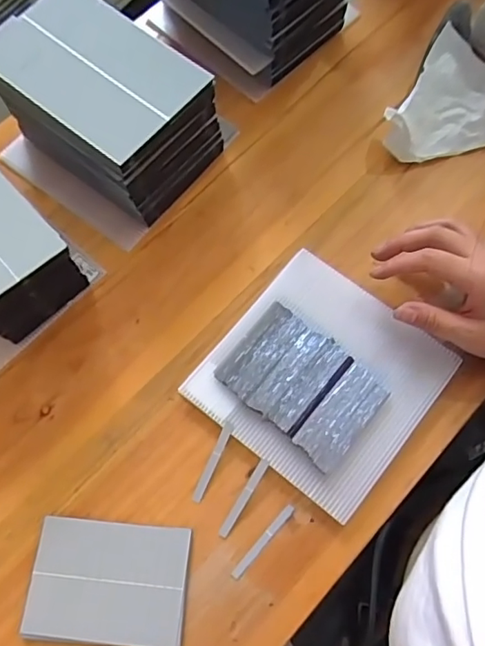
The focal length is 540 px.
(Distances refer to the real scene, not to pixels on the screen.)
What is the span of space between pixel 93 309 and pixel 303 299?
0.18 m

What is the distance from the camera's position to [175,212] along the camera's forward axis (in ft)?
1.58

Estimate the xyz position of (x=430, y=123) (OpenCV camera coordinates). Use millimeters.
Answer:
(167, -177, 486)

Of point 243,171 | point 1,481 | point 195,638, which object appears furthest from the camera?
point 243,171

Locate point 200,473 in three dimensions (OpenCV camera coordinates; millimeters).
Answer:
(-32, 115, 407)

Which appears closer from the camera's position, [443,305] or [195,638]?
[195,638]

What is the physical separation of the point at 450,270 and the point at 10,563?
0.38 metres

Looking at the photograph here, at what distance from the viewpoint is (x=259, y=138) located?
1.652 feet

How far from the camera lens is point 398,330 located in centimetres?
42.9

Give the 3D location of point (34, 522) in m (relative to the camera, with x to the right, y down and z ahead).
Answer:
(-0.154, 0.148, 0.399)

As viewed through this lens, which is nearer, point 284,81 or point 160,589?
point 160,589

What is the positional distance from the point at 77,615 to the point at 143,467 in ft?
0.36

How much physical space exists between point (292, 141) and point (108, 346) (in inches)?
9.73

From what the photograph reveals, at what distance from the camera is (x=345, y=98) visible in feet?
1.73

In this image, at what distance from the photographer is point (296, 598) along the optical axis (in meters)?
0.38

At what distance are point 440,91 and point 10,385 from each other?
17.51 inches

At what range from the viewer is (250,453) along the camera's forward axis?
0.41 metres

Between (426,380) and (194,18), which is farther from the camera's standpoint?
(194,18)

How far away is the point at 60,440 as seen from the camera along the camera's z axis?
423 mm

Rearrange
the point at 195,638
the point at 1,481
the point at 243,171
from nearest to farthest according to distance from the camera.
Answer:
the point at 195,638
the point at 1,481
the point at 243,171

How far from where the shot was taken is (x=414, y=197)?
1.590ft

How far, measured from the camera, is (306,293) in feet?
1.45

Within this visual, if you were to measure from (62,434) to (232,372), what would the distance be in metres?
0.14
